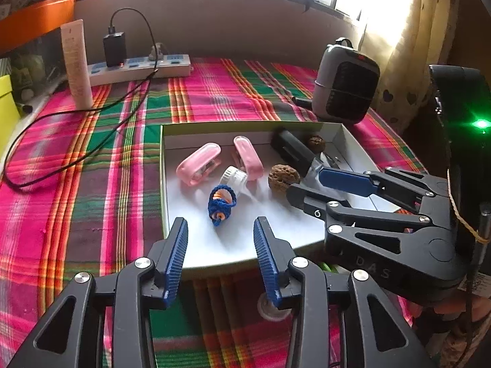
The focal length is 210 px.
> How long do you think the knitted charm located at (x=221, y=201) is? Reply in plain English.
The real-world length of the knitted charm located at (x=221, y=201) comes to approximately 3.2 centimetres.
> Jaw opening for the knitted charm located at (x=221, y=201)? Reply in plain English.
From the image, the width of the knitted charm located at (x=221, y=201) is estimated at 2.1 centimetres.
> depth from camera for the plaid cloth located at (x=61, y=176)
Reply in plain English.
The range from the camera to the plaid cloth located at (x=61, y=176) is 18.6 centimetres.
